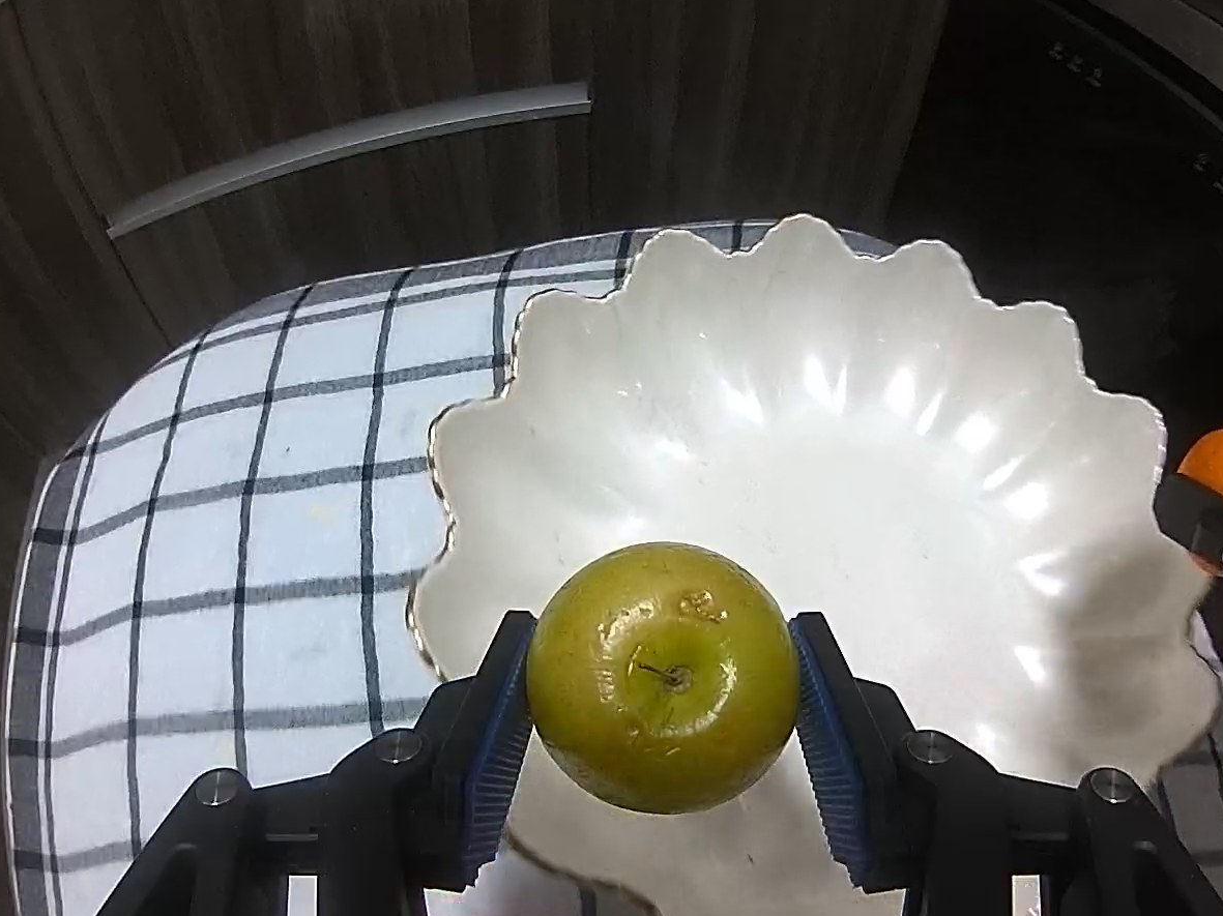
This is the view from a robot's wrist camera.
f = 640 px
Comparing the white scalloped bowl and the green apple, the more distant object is the white scalloped bowl.
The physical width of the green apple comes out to 1.7 inches.
